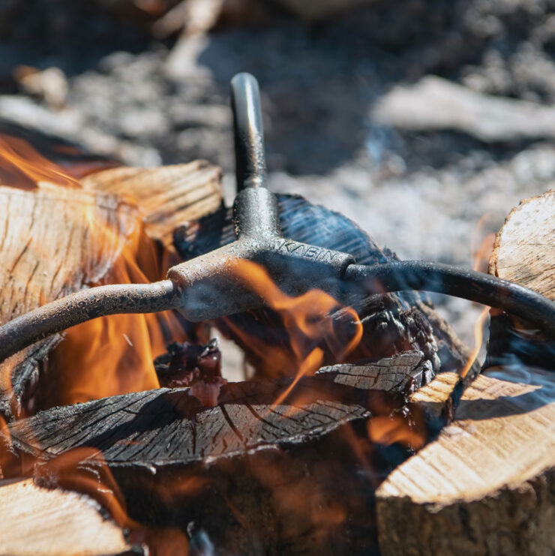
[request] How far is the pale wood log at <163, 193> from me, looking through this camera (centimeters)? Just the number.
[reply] 47.6
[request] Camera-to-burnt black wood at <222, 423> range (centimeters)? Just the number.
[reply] 32.6
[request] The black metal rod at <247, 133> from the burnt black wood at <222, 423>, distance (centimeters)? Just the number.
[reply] 15.5
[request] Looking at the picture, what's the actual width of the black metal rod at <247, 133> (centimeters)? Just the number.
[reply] 1.4
